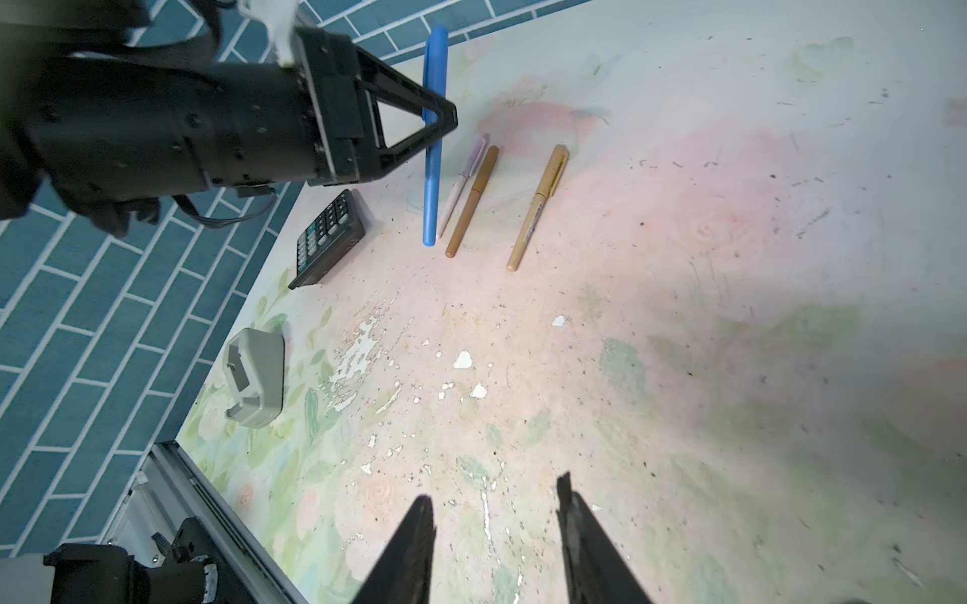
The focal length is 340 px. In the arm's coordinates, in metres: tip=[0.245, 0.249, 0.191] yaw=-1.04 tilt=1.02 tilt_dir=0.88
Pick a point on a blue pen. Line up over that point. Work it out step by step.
Blue pen: pixel (434, 57)
Going straight down, the gripper lands at: (615, 501)
Offset right in the picture ≈ -0.036 m
Offset up in the picture ≈ 0.235 m
Picture right, in the arm's axes = (cos(yaw), sin(yaw)) = (cos(-1.04), sin(-1.04)) = (0.506, -0.862)
Picture up, in the arm's axes = (-sin(yaw), cos(yaw)) = (0.862, 0.506)
Move = offset right * picture right + offset up * picture up = -0.036 * (0.506, -0.862) + 0.235 * (0.862, 0.506) = (0.184, 0.150) m
Target = tip + move = (0.245, 0.249) + (0.184, 0.150) = (0.429, 0.399) m
Distance to move = sqrt(0.184^2 + 0.150^2) = 0.237 m
Lined up already (within 0.02 m)? 0.237 >= 0.02, so no
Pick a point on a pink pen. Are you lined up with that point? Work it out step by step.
Pink pen: pixel (475, 158)
Going straight down, the gripper lands at: (615, 501)
Offset right in the picture ≈ -0.106 m
Offset up in the picture ≈ 0.358 m
Picture right, in the arm's axes = (cos(yaw), sin(yaw)) = (cos(-1.04), sin(-1.04)) = (0.506, -0.862)
Picture up, in the arm's axes = (-sin(yaw), cos(yaw)) = (0.862, 0.506)
Move = offset right * picture right + offset up * picture up = -0.106 * (0.506, -0.862) + 0.358 * (0.862, 0.506) = (0.255, 0.273) m
Target = tip + move = (0.245, 0.249) + (0.255, 0.273) = (0.500, 0.522) m
Distance to move = sqrt(0.255^2 + 0.273^2) = 0.374 m
Lined up (within 0.02 m)? 0.374 >= 0.02, so no
